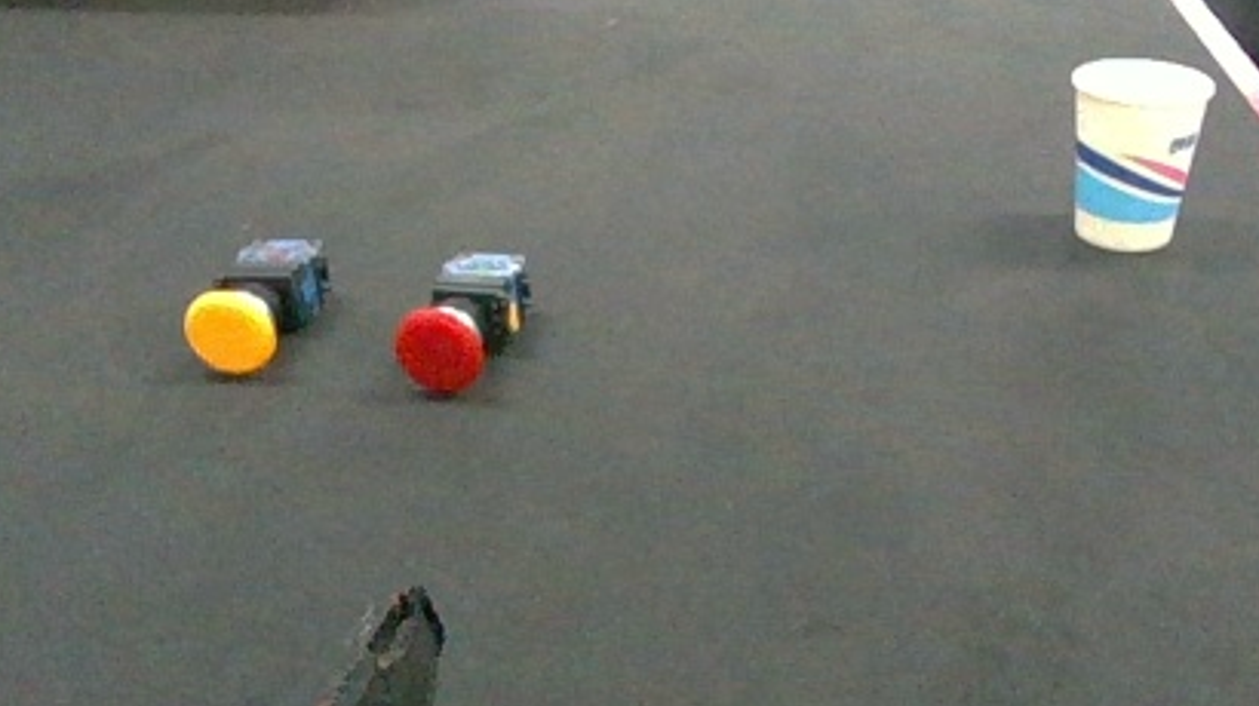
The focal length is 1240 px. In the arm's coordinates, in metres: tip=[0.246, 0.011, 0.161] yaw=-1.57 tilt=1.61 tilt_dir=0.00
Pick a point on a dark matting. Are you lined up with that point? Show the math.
Dark matting: pixel (935, 581)
Spot straight below the gripper: below the image
Gap right in the image ≈ 0.028 m
Gap up in the image ≈ 0.276 m
Image right, in the arm's axes = (cos(yaw), sin(yaw)) = (cos(-1.57), sin(-1.57)) = (0.001, -1.000)
Image up, in the arm's axes = (-sin(yaw), cos(yaw)) = (1.000, 0.001)
Move = gap right · image right + gap up · image up = 0.028 · (0.001, -1.000) + 0.276 · (1.000, 0.001) = (0.276, -0.028) m
Target = tip + move = (0.246, 0.011) + (0.276, -0.028) = (0.522, -0.017) m
Distance to move = √(0.276² + (-0.028)²) = 0.277 m
Lined up (within 0.02 m)? 0.277 ≥ 0.02, so no
